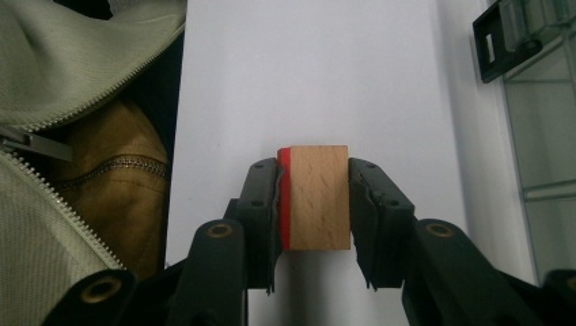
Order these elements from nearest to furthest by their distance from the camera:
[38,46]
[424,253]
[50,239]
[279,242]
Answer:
[424,253] → [279,242] → [50,239] → [38,46]

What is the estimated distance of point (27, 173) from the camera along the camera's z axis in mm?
116

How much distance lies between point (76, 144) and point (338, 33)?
145mm

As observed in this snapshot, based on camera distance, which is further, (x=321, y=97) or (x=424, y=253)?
(x=321, y=97)

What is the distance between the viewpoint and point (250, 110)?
12.4cm

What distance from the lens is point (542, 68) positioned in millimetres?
100

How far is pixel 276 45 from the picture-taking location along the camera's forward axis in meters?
0.129

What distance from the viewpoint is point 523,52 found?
99 mm

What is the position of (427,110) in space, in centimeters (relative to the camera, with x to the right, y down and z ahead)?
(5.8, -2.2, 12.2)

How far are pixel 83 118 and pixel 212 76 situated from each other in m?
0.085

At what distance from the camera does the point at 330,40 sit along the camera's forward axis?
5.08 inches

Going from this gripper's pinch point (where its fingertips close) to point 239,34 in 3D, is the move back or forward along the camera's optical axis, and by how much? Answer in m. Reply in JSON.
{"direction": "forward", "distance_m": 0.018}

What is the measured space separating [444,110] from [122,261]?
0.545 ft

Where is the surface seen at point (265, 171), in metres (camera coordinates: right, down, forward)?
(-0.006, 0.003, 0.087)

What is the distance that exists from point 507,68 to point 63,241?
0.184 meters

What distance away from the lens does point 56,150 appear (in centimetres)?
12.9

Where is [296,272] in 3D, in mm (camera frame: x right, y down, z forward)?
(4, 42, 112)

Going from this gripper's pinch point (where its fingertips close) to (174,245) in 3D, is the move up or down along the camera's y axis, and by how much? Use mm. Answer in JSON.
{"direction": "down", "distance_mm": 26}

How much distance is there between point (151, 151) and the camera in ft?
0.553

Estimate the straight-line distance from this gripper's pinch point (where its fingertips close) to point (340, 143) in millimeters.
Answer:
21

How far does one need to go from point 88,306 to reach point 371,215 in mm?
60

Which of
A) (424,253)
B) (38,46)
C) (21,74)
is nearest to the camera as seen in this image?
(424,253)

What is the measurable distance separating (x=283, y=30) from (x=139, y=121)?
0.106m

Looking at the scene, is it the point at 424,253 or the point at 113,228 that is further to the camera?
the point at 113,228

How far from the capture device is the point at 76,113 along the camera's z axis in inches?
5.58

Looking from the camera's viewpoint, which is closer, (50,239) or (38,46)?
(50,239)

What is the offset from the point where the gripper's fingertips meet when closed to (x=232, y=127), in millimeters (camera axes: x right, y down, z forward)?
(-31, -21, 10)
